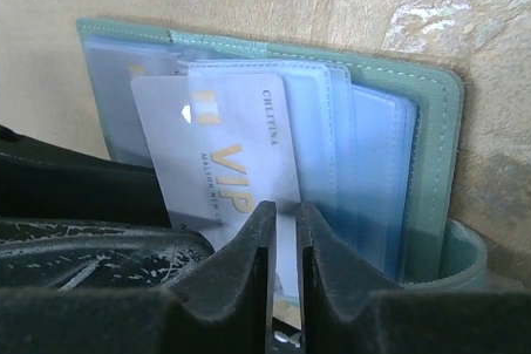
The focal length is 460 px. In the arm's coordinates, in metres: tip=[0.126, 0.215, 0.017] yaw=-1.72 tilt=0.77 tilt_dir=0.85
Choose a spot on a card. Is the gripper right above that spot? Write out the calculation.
Card: at (216, 129)
Spot straight below the gripper: (292, 207)
Gap right in the picture ≈ -0.025 m
Gap up in the picture ≈ 0.025 m
Picture right, in the arm's axes = (cos(yaw), sin(yaw)) = (cos(-1.72), sin(-1.72)) = (-0.149, -0.989)
Picture up, in the arm's axes = (-sin(yaw), cos(yaw)) = (0.989, -0.149)
Move = gap right × picture right + gap up × picture up = -0.025 × (-0.149, -0.989) + 0.025 × (0.989, -0.149) = (0.028, 0.021) m
Target = tip + move = (0.126, 0.215) + (0.028, 0.021) = (0.154, 0.236) m
Distance to move = √(0.028² + 0.021²) = 0.035 m
Lined up (within 0.02 m)? 0.035 ≥ 0.02, so no
